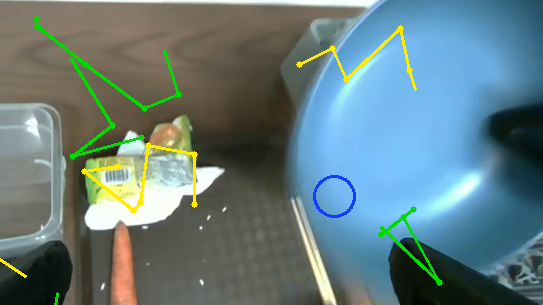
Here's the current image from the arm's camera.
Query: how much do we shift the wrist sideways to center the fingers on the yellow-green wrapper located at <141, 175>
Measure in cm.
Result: 10.4 left
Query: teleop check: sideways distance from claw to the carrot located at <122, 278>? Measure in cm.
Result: 11.1 left
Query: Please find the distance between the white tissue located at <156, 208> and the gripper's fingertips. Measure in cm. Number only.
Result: 31.2
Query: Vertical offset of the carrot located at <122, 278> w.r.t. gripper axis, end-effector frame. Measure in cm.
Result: 20.7 down
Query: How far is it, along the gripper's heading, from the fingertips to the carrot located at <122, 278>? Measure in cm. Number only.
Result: 17.3
